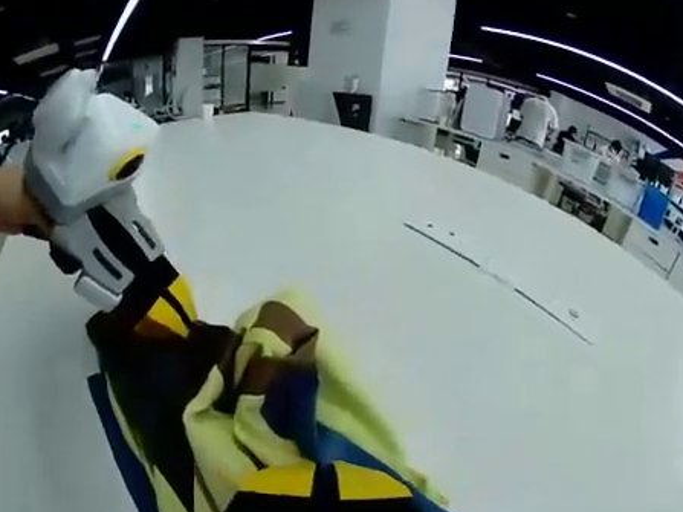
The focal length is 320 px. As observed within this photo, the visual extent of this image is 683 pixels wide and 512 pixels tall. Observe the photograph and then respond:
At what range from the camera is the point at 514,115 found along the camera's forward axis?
365.8 centimetres

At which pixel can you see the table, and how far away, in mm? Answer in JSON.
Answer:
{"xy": [503, 378], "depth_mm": 223}

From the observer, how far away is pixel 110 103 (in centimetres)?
13.7

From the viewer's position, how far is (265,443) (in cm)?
11.9

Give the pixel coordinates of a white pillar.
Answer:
(378, 19)

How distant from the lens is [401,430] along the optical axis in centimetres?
17.7

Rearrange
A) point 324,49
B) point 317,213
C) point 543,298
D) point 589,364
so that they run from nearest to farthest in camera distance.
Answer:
1. point 589,364
2. point 543,298
3. point 317,213
4. point 324,49

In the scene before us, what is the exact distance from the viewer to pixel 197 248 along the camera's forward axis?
13.24 inches

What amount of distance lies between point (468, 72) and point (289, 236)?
6.778 metres

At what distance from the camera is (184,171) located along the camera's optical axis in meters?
0.596

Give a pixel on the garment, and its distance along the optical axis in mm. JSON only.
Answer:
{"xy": [258, 393], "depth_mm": 139}

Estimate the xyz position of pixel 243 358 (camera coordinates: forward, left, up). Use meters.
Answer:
(0.150, 0.049, -0.050)

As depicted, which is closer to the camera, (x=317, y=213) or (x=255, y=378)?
(x=255, y=378)

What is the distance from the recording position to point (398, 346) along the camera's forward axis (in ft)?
0.796

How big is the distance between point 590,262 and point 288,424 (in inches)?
24.17

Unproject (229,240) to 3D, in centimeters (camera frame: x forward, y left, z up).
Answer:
(35.7, 12.8, 2.0)

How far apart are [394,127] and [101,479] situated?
2.983 m

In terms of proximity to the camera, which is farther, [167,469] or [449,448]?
[449,448]

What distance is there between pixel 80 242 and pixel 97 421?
0.381 feet

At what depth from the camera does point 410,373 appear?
218 mm
